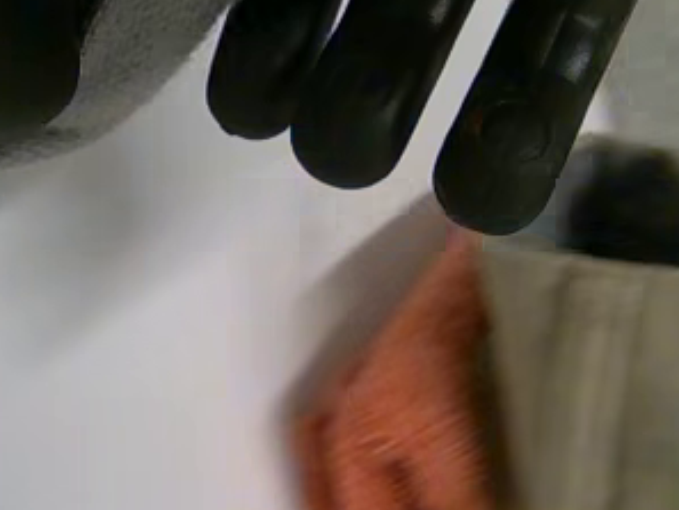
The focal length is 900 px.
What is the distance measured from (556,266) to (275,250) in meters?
0.09

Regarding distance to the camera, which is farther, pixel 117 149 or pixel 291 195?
pixel 291 195

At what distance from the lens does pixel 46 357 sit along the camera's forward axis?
7.15 inches

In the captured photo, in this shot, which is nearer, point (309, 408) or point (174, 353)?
point (174, 353)

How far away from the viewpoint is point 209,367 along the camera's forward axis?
226 millimetres

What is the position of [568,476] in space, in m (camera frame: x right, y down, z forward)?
(0.046, 0.046, 0.196)

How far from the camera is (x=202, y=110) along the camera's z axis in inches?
9.32

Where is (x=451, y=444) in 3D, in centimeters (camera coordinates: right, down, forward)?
(2.5, 4.4, 21.6)

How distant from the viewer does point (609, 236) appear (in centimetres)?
33.4

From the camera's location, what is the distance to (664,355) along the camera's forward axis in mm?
186

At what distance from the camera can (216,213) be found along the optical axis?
237mm

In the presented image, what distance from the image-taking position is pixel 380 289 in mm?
305

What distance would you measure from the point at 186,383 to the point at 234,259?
0.126 ft

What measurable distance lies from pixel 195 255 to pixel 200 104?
0.04 metres

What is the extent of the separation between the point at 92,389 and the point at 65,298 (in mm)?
21

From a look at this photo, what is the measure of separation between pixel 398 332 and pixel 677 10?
1.369 feet

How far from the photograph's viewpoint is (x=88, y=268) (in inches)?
7.68

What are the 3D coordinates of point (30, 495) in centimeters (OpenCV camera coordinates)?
(-6.1, 4.8, 17.4)

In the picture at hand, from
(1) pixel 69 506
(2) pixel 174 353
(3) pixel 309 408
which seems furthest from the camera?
(3) pixel 309 408

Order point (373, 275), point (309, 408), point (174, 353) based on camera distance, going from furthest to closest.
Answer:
point (373, 275) > point (309, 408) > point (174, 353)

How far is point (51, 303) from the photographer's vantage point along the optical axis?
0.606ft

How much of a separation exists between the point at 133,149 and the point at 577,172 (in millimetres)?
171
